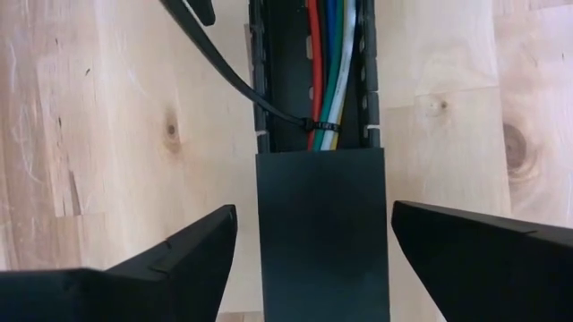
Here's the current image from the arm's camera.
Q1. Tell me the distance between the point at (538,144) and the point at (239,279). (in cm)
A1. Approx. 17.8 cm

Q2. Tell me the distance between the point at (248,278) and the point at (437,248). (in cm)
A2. Approx. 11.4 cm

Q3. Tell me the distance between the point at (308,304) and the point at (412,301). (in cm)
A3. Approx. 7.8 cm

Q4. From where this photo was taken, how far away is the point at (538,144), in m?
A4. Approx. 0.150 m

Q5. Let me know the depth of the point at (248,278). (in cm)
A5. Approx. 16.8 cm

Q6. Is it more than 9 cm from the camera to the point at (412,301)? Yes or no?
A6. Yes

